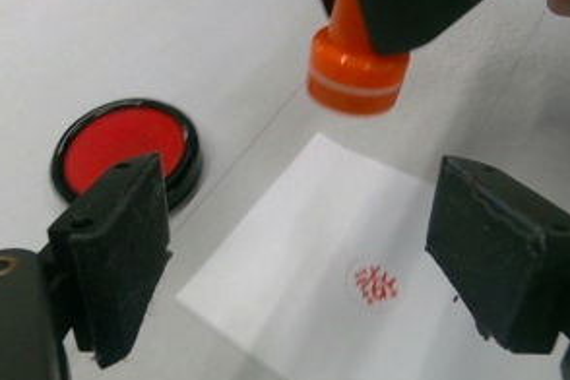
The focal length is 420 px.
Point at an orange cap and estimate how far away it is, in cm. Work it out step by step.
Pixel: (355, 76)
Endpoints: (315, 35), (401, 78)
Apparent size = sqrt((401 - 315)^2 + (78 - 35)^2) = 96 px
Real size: about 2.6 cm
Distance from the camera = focal length * real size / apparent size = 420 * 2.6 / 96 = 11.4 cm
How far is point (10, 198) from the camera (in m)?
0.20
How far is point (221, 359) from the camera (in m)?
0.15
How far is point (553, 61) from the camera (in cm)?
23.0
